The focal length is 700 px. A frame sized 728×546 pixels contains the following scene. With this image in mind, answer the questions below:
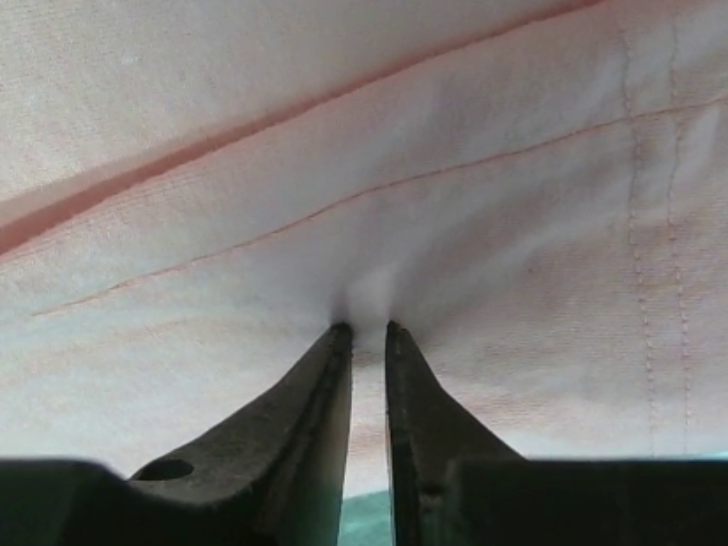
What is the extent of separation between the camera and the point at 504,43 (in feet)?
0.336

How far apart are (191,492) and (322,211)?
6.7 centimetres

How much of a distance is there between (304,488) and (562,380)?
101mm

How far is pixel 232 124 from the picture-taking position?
0.107m

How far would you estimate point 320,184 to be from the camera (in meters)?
0.120

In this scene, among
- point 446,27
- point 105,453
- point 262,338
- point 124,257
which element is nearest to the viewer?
point 446,27

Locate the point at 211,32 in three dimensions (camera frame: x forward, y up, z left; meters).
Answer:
(0.093, 0.032, 0.021)

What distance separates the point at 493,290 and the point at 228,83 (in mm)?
73

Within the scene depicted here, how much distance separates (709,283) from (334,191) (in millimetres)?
88

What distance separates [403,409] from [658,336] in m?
0.089

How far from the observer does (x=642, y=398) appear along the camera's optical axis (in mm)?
179

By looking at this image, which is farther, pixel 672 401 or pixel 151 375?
pixel 672 401

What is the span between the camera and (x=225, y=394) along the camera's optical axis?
165 millimetres

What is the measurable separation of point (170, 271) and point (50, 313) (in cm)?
2.6

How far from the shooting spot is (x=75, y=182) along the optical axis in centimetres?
11.3

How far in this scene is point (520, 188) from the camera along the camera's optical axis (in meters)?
0.126

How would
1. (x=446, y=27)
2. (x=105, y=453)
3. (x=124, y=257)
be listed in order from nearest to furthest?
(x=446, y=27), (x=124, y=257), (x=105, y=453)

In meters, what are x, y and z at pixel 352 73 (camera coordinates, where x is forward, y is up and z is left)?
(0.102, 0.030, 0.002)

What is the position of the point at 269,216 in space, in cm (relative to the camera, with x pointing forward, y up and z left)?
(12.4, 1.0, 1.7)

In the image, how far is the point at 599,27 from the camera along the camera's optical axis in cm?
10.2

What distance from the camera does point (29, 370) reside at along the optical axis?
0.494ft

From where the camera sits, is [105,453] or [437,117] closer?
[437,117]

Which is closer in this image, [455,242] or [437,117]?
[437,117]
